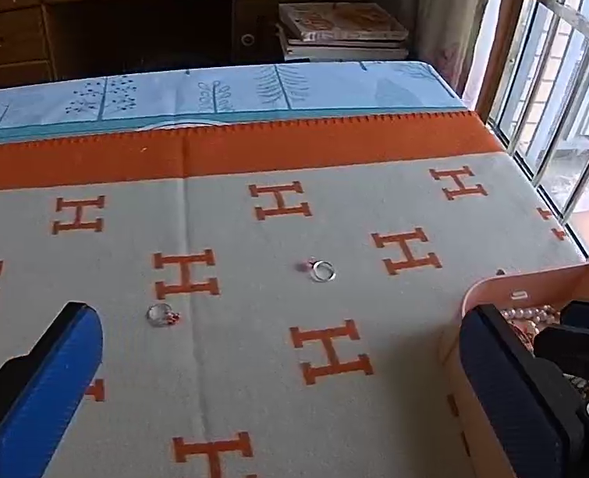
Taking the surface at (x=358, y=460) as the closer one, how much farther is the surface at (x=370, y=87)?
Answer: 29.2 cm
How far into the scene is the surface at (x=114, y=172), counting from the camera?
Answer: 42.1 cm
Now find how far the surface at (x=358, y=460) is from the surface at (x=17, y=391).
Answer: 23.3 cm
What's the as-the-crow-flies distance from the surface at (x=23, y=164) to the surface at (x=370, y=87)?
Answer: 40.5 cm
